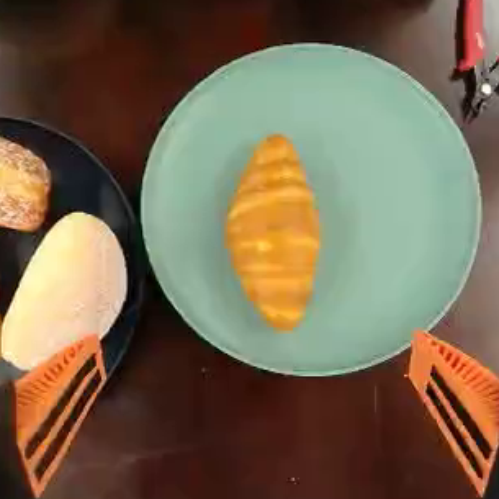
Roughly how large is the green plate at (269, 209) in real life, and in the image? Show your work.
True size ≈ 25.9 cm
Endpoints: (141, 209), (480, 209)
Size in the image = 480 − 141 = 339 px
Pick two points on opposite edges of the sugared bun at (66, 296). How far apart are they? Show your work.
True size ≈ 6.5 cm
Endpoints: (23, 275), (113, 320)
Size in the image = √((113 − 23)² + (320 − 275)²) = 101 px
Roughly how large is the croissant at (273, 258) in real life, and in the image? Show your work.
True size ≈ 14.0 cm
Endpoints: (273, 136), (273, 326)
Size in the image = 326 − 136 = 190 px
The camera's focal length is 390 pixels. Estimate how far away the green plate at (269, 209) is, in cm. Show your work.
Distance from the camera = focal length × true size ÷ size in the image = 390 × 25.9 ÷ 339 = 29.8 cm
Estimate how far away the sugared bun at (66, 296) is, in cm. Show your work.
Distance from the camera = focal length × true size ÷ size in the image = 390 × 6.5 ÷ 101 = 25.1 cm
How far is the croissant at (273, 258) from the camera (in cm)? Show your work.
Distance from the camera = focal length × true size ÷ size in the image = 390 × 14.0 ÷ 190 = 28.7 cm
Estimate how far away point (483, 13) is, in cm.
33.4
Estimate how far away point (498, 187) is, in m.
0.316
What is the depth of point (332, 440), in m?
0.295
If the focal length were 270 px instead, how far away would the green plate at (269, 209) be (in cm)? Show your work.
Distance from the camera = focal length × true size ÷ size in the image = 270 × 25.9 ÷ 339 = 20.6 cm
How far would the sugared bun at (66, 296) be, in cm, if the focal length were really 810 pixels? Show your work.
Distance from the camera = focal length × true size ÷ size in the image = 810 × 6.5 ÷ 101 = 52.1 cm
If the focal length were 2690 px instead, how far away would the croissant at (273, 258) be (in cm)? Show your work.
Distance from the camera = focal length × true size ÷ size in the image = 2690 × 14.0 ÷ 190 = 198.2 cm
